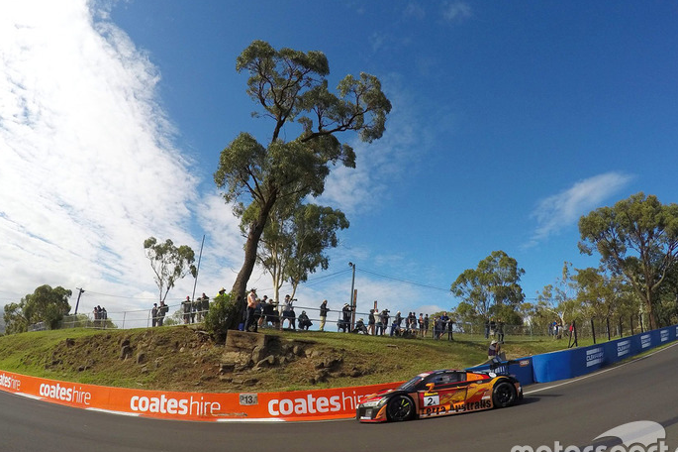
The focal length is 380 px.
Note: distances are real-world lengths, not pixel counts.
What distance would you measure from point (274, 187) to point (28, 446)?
1441 cm

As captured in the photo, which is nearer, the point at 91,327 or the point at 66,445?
the point at 66,445

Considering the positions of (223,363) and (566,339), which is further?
(566,339)

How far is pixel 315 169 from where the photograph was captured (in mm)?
21453

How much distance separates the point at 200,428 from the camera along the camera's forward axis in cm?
1062

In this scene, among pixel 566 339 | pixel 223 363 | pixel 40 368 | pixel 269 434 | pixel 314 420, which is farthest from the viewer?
pixel 566 339

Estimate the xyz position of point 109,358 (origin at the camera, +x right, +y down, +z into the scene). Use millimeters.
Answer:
(-13439, 7767, 22316)

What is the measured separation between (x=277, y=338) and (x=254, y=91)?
13758mm

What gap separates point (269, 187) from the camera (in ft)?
68.1

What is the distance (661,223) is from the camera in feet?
125

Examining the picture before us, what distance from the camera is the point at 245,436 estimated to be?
9.30 meters

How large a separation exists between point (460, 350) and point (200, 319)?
613 inches

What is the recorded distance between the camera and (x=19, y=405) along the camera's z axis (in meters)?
15.2

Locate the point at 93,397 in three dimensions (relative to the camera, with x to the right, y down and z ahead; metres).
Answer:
(-9.91, 6.96, 15.37)

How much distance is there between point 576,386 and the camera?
13.1 metres

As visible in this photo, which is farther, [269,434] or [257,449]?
[269,434]

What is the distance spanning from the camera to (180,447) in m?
8.30

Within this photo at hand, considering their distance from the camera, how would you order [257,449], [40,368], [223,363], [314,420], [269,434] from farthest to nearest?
[40,368] > [223,363] > [314,420] > [269,434] > [257,449]

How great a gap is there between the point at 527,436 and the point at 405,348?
43.4 ft

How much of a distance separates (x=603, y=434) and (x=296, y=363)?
13.3 metres

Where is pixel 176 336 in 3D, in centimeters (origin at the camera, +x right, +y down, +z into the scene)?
(-878, 600, 2055)

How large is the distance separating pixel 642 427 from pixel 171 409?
13417 millimetres

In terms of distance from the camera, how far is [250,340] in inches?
721
